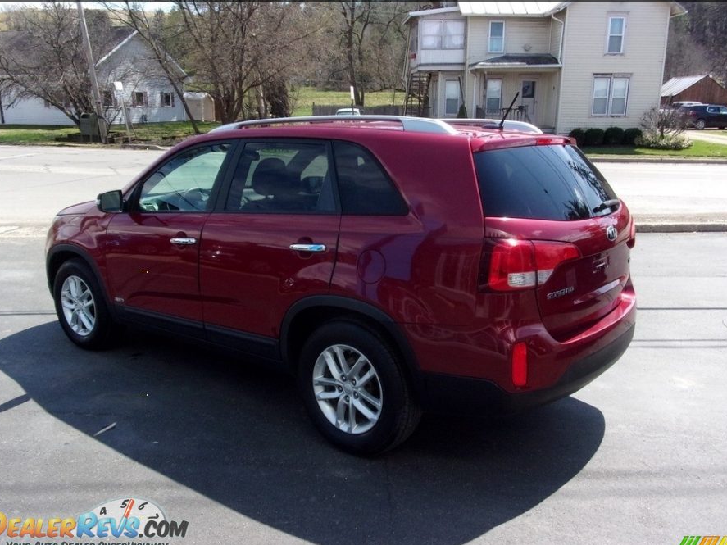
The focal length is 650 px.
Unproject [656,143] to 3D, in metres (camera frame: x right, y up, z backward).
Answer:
(13.11, 5.78, -29.10)

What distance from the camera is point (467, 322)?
3.16m

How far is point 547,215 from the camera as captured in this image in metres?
3.32

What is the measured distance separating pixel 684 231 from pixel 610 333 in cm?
769

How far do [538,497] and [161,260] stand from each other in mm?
2830

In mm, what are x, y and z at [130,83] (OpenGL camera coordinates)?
(-14823, 12055, -41767)

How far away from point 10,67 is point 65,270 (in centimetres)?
3997

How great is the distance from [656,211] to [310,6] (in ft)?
101

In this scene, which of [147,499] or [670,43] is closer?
[147,499]

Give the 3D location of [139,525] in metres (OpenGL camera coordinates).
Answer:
(-1.07, -1.21, -3.10)

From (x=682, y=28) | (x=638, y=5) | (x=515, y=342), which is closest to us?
(x=515, y=342)

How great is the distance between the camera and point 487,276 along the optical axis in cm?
310

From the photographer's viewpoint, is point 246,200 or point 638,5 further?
point 638,5

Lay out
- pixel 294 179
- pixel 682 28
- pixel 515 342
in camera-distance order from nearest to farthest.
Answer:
1. pixel 515 342
2. pixel 294 179
3. pixel 682 28

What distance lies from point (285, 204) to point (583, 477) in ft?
7.42

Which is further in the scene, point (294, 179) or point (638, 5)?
point (638, 5)

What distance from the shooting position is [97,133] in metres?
33.6

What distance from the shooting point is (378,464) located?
142 inches

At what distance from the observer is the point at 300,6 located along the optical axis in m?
34.9

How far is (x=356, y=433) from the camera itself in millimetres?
3649

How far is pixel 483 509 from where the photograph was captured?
319cm

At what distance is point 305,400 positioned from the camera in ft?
12.7

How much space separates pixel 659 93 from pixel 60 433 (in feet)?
111
